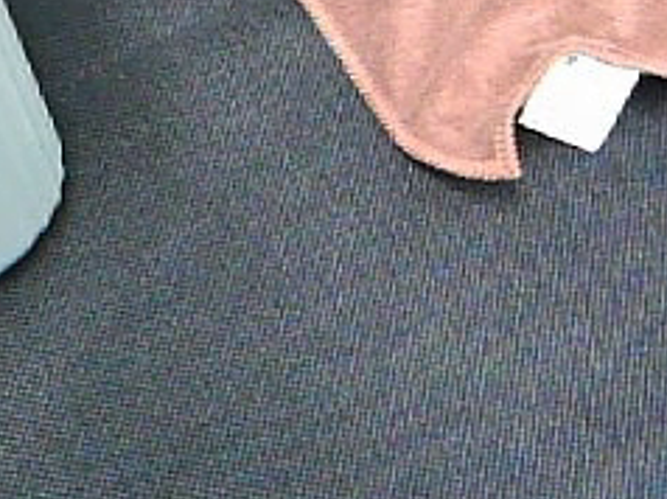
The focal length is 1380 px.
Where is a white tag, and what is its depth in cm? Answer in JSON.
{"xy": [581, 93], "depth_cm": 42.5}
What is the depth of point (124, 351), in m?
0.389
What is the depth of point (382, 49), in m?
0.442
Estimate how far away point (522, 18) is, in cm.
44.4
